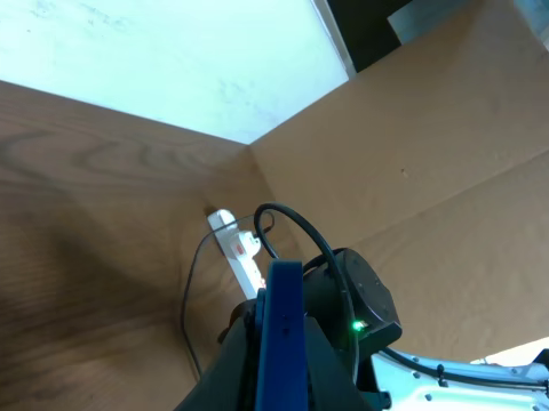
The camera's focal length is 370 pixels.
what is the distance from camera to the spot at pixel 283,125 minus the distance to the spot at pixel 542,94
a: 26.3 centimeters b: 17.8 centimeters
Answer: a: 26.3 centimeters
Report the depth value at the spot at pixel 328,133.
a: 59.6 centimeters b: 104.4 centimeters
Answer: b: 104.4 centimeters
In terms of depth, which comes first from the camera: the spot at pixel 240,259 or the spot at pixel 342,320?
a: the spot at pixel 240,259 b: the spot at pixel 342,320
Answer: b: the spot at pixel 342,320
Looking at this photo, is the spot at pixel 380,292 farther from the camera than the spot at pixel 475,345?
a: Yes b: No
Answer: b: No
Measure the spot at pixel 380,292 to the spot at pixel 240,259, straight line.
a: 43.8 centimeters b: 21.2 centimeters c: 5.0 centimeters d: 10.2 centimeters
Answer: a: 43.8 centimeters
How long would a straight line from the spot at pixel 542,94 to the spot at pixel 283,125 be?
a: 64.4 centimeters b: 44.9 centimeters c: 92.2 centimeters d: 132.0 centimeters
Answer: a: 64.4 centimeters
